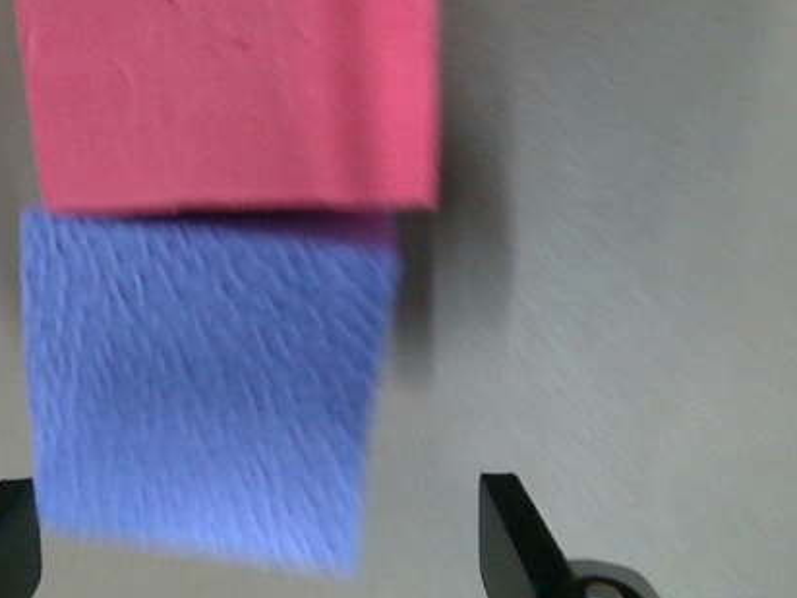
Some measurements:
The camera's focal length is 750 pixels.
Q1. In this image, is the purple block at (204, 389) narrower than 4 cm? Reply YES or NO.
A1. NO

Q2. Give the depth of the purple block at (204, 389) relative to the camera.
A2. That's 11.6 cm.

